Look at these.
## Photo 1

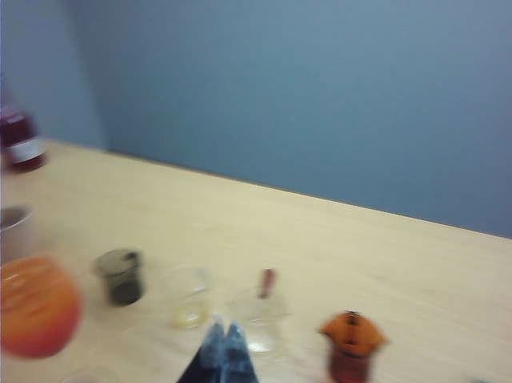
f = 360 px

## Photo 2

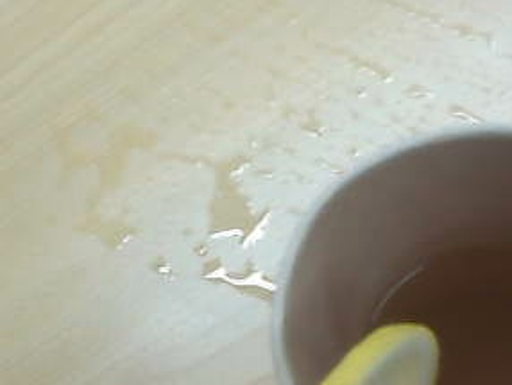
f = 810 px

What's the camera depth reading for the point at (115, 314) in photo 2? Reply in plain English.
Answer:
Its depth is about 267 millimeters.
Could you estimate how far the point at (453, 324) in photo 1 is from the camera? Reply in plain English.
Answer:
Depth: 483 millimeters.
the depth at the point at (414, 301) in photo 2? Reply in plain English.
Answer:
217 millimeters, roughly.
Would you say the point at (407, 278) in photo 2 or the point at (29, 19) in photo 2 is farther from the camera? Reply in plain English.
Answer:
That would be the point at (29, 19) in photo 2.
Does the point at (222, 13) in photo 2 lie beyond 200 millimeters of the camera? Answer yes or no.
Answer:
yes
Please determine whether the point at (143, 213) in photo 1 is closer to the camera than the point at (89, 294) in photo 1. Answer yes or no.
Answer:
no
